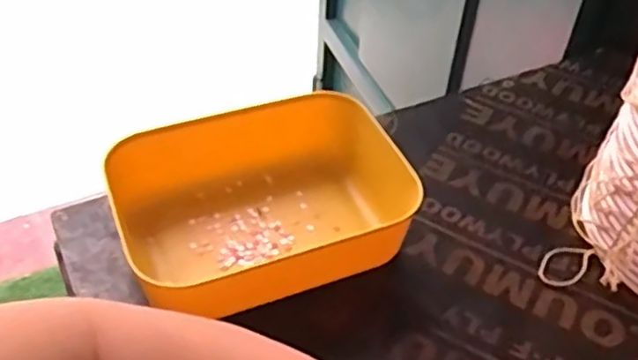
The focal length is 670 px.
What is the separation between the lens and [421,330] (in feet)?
1.40

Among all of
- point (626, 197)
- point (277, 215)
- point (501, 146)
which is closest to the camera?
point (626, 197)

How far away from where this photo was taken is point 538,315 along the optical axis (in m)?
0.44

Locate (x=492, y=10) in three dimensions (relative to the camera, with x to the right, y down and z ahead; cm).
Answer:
(22.3, -21.9, 86.6)

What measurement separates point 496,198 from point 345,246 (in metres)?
0.16

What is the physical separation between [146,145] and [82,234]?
7.9cm

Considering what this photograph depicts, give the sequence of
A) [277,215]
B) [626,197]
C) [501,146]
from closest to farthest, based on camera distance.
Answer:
[626,197] → [277,215] → [501,146]

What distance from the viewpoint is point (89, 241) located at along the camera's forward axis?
0.48 meters

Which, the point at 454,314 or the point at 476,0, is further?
the point at 476,0

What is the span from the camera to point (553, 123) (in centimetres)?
59.0

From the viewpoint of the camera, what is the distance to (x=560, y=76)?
2.113 ft

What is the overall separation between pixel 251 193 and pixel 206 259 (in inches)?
2.99

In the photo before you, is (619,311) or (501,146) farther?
(501,146)

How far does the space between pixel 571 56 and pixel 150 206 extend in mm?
446

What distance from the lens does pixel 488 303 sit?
17.66 inches

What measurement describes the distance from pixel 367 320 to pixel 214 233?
12.7 cm

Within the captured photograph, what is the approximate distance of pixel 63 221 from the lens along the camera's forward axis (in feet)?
1.59

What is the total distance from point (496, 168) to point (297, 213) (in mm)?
171

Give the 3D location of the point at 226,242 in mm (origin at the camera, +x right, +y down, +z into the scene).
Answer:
(-63, 43, 463)

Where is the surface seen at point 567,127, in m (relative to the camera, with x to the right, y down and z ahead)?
(0.217, -0.046, 0.589)

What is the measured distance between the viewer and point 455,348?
1.383 ft

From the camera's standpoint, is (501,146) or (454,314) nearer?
(454,314)

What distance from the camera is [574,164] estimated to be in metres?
0.56
